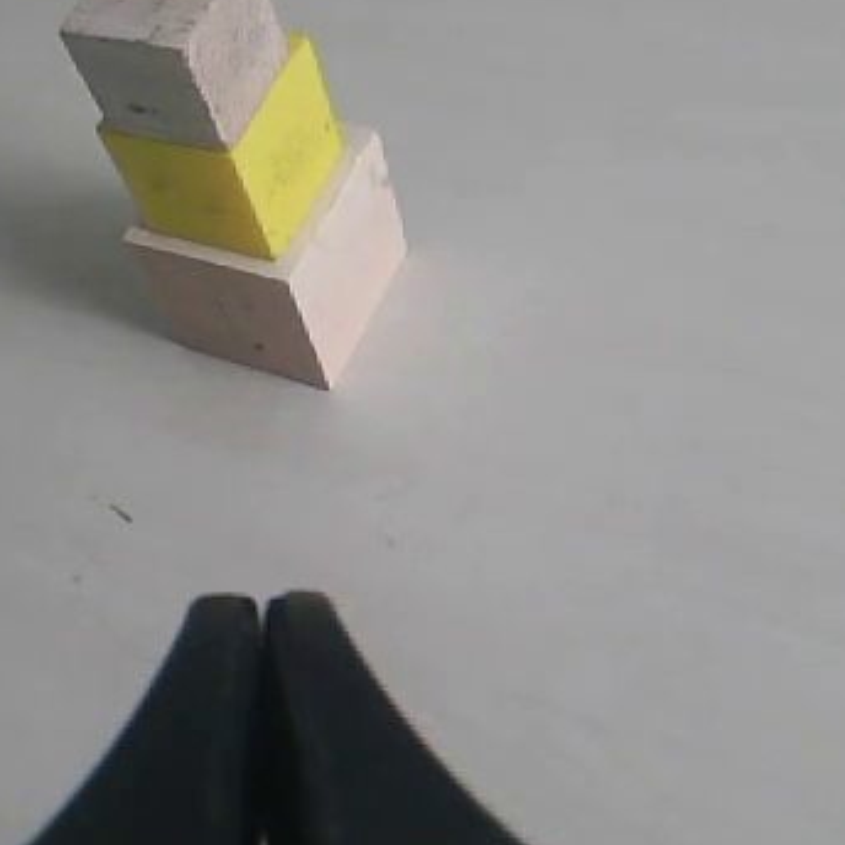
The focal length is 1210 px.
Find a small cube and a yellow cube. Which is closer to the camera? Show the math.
Small cube: pixel (178, 45), depth ≈ 37.7 cm
Yellow cube: pixel (241, 200), depth ≈ 43.6 cm
Compare the depths: 37.7 < 43.6
Closer to the camera: small cube
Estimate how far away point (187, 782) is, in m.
0.083
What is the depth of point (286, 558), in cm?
48.3
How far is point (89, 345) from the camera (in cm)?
57.4
